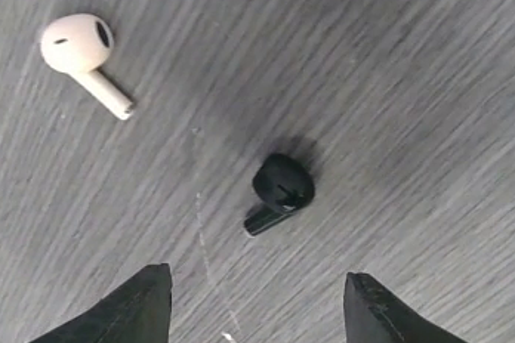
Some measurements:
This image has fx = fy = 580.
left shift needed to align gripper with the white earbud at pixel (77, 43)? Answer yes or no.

yes

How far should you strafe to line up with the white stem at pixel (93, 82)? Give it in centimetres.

left by 4.5 centimetres

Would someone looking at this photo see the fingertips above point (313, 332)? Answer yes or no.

yes

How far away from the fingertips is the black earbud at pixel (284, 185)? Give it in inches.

1.1 inches

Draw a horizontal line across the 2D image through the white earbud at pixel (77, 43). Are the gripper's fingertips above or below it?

below

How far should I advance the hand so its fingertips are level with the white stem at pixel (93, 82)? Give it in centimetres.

4.9 centimetres

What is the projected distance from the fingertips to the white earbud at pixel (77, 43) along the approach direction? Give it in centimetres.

4.7 centimetres

